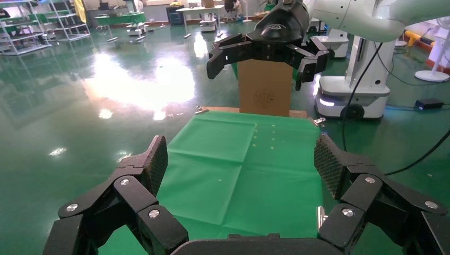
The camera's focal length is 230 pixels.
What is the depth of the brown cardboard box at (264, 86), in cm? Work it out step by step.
Actual size ≈ 39.3 cm
Edge pixels: (239, 85), (291, 89)
Apparent size = √((291 − 239)² + (89 − 85)²) = 52 px
Depth = focal length × actual size / apparent size = 230 × 39.3 / 52 = 173.8 cm
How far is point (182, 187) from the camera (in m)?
0.731
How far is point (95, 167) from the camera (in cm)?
184.0
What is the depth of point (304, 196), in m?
0.707
